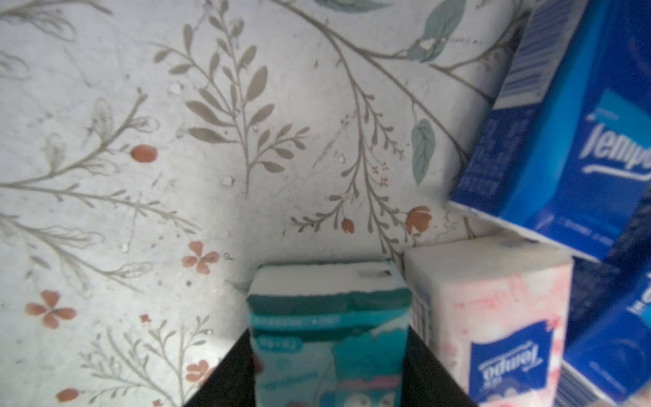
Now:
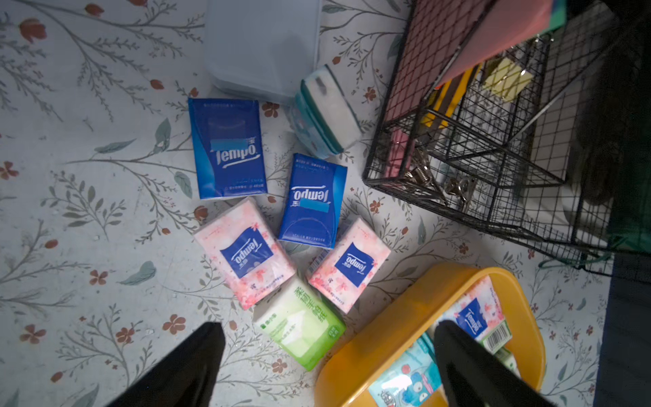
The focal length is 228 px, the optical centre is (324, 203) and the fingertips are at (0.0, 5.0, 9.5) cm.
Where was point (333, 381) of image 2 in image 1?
out of view
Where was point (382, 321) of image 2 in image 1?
out of view
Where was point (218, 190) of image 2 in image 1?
[545, 216]
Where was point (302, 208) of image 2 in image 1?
[639, 322]
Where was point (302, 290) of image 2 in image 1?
out of view
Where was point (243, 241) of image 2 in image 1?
[519, 342]
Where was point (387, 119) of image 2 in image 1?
out of view
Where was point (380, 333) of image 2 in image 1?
out of view
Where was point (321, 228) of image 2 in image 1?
[637, 369]
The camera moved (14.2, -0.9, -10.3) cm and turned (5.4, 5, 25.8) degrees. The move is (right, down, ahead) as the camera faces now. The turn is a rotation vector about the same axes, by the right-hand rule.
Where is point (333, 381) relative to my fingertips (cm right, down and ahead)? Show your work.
Same point in image 1: out of view, so can't triangulate
Depth by eye ≈ 20.2 cm
Right of the camera ≈ 0.8 cm
Down from the camera ≈ 14.8 cm
Offset = (right, down, depth) - fingertips = (0.8, 14.8, 20.2) - (0.0, 5.0, 9.5) = (0.8, 9.8, 10.7) cm
Would closing now pinch that exact spot? no
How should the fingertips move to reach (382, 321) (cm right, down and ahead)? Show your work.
Same point in image 1: out of view, so can't triangulate
Depth by eye ≈ 23.4 cm
Right of the camera ≈ 6.0 cm
Down from the camera ≈ 11.4 cm
Offset = (right, down, depth) - fingertips = (6.0, 11.4, 23.4) - (0.0, 5.0, 9.5) = (6.0, 6.4, 13.9) cm
Would closing now pinch that exact spot? no
